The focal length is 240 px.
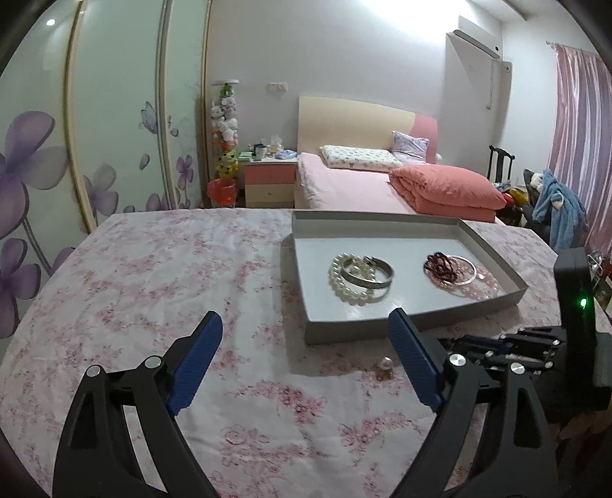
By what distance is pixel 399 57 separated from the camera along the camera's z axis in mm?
1610

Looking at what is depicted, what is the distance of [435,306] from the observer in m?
0.242

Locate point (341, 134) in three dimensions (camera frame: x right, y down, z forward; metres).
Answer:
(0.336, -1.056, 1.989)

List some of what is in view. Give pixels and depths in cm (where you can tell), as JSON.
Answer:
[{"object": "silver bangle", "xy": [367, 273]}, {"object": "pink floral tablecloth", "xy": [161, 276], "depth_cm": 25.8}]

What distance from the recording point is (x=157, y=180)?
118.8 cm

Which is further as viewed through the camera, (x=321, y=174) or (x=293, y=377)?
(x=321, y=174)

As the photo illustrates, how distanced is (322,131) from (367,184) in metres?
0.813

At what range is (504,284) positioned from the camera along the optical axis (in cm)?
26.6

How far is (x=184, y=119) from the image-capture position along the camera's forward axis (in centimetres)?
141.4

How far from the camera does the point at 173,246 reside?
0.311 m

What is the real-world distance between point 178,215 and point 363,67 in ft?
7.328

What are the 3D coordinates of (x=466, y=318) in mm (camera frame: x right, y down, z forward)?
(188, 81, 218)

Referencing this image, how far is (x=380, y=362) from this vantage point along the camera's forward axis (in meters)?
0.181

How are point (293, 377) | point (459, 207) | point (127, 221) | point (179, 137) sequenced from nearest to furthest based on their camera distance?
point (293, 377) → point (127, 221) → point (459, 207) → point (179, 137)

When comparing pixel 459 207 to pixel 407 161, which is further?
pixel 407 161

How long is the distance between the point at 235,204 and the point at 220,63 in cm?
136.8

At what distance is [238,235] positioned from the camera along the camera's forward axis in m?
0.348

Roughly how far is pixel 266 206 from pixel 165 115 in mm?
1178
